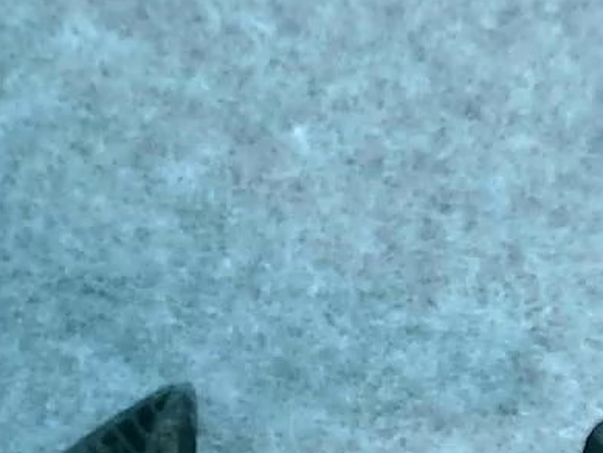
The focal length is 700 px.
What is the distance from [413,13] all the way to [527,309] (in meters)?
0.057

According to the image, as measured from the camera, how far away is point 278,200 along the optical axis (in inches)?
4.70

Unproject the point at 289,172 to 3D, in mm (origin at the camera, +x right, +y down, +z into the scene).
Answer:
(-2, -9, 120)

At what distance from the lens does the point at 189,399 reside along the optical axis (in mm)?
115

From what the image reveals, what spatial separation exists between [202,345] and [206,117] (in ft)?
0.126

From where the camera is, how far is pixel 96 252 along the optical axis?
0.368 feet

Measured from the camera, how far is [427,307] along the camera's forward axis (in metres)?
0.126

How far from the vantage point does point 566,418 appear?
132 mm

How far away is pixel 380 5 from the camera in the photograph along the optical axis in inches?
4.85

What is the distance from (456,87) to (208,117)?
4.4 cm

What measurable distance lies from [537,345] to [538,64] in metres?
0.051

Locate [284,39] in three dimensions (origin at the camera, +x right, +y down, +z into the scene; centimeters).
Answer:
(-0.3, -3.1, 11.9)

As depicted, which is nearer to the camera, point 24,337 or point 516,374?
point 24,337

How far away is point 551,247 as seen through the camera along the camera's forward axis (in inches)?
5.18

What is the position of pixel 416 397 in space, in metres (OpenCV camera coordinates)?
(0.021, 0.031, 0.126)

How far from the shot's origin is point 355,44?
122mm

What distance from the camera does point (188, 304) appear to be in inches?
4.57

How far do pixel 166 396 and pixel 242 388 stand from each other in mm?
14

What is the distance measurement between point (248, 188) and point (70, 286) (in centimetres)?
3.4
